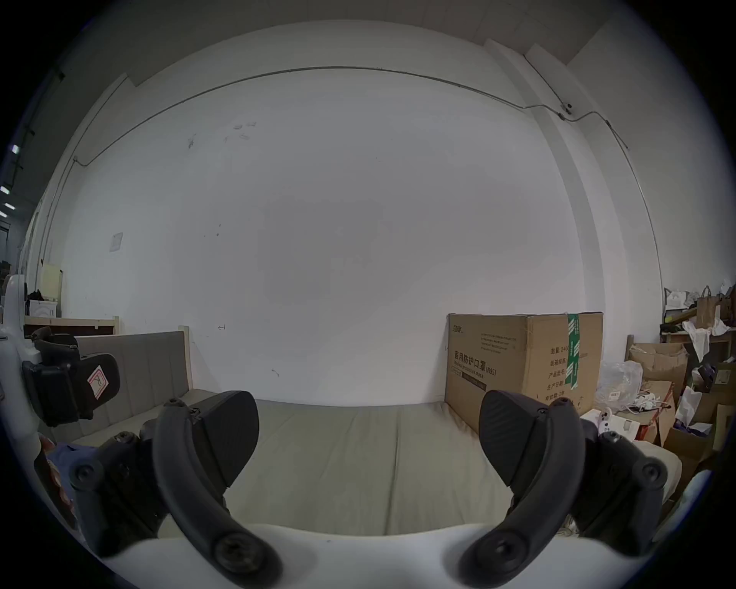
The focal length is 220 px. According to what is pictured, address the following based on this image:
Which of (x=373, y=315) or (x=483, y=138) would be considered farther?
(x=483, y=138)

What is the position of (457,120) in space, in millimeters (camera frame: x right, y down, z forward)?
(702, -1355, 1244)

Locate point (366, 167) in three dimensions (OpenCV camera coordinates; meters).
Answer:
(-0.010, -0.772, 1.179)

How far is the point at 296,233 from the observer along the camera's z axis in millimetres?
1118

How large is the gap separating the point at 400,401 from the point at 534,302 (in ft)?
3.556

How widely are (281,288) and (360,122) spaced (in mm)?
1250

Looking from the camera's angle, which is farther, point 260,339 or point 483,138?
point 483,138

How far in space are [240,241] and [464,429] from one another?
1.477 metres

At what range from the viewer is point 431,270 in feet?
3.796

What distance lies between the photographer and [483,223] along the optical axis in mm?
1193

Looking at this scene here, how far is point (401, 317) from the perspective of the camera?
112.7cm

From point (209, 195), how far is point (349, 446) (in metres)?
1.599

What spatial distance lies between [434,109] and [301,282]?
1659 mm

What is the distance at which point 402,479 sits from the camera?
1.579 feet

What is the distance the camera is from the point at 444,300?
3.775 ft

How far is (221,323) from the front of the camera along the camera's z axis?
104.0cm

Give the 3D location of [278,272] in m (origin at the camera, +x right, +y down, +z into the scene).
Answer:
(-0.479, -0.117, 1.093)

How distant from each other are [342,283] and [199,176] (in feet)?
4.302

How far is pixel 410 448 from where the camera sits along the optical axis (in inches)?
25.86

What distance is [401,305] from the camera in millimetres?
1132

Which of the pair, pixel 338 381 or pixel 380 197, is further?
pixel 380 197
